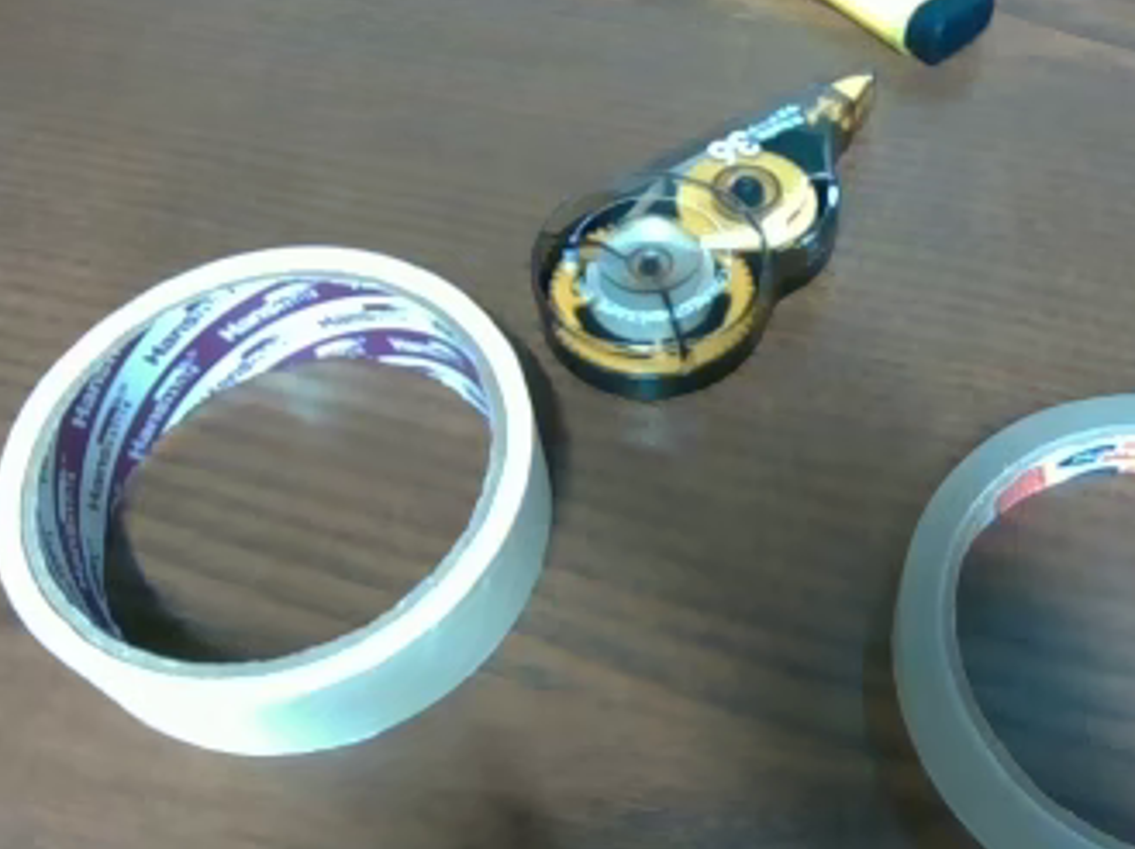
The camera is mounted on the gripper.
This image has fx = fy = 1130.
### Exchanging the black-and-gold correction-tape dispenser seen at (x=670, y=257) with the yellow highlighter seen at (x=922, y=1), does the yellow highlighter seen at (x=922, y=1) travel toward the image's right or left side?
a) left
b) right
a

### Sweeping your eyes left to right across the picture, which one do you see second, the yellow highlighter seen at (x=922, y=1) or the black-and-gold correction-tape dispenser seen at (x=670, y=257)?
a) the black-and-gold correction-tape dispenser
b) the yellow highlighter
b

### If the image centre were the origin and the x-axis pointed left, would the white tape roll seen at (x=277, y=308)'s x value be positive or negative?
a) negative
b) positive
b

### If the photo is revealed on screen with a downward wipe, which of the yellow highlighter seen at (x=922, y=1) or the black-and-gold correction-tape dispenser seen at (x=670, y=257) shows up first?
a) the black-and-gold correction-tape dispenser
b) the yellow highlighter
b

